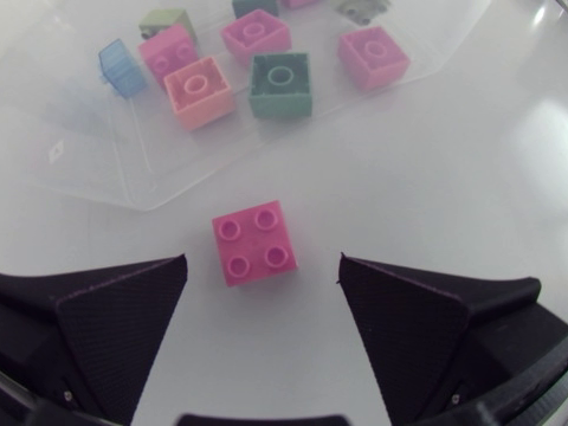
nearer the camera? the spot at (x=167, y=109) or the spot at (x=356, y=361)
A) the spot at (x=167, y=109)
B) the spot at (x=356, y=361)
B
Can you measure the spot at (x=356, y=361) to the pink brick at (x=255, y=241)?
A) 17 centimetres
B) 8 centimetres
B
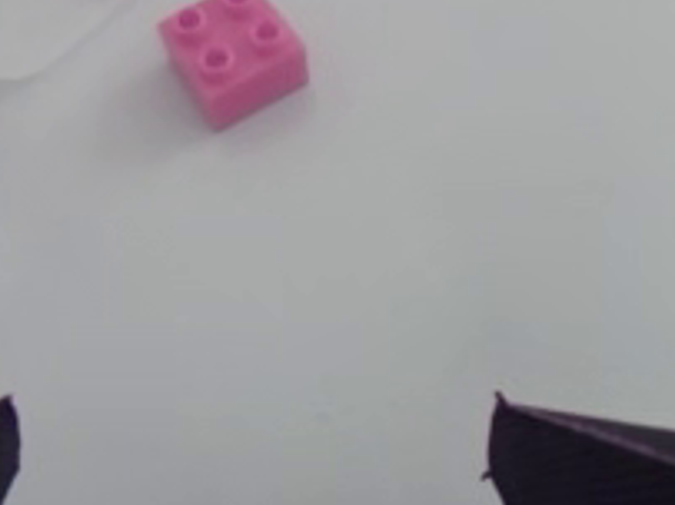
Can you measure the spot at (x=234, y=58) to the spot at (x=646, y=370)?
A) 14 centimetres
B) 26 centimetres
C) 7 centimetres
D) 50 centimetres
A
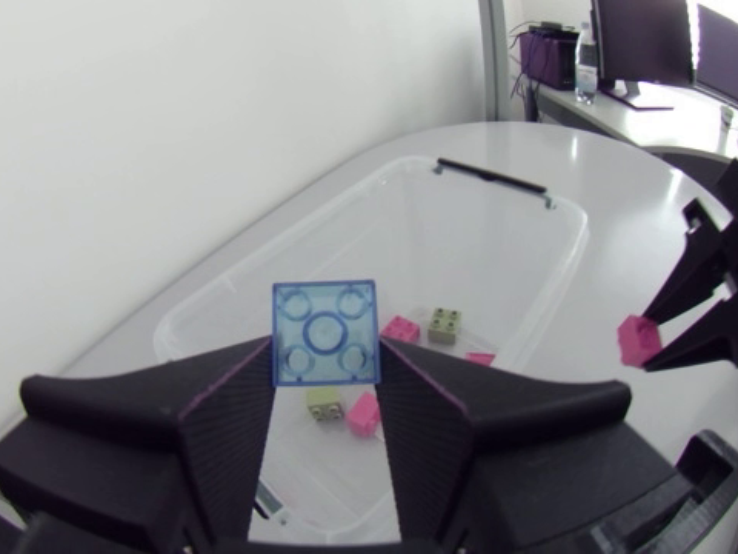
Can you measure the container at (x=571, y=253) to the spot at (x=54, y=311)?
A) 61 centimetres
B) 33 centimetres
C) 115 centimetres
A
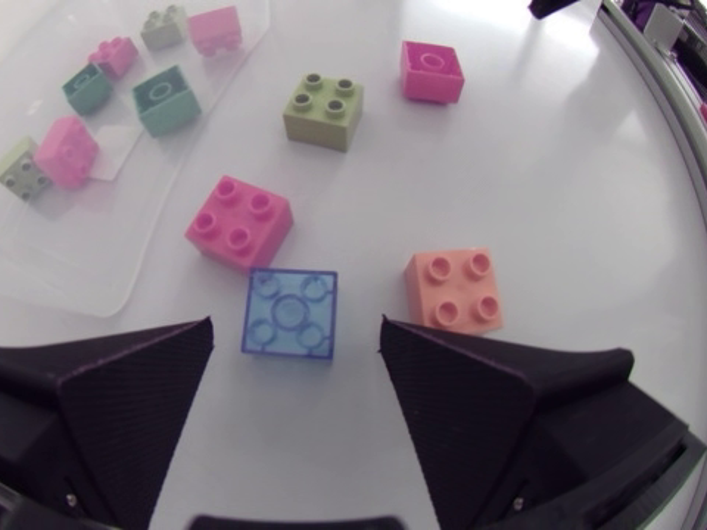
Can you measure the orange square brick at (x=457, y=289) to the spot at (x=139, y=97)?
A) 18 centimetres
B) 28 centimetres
A
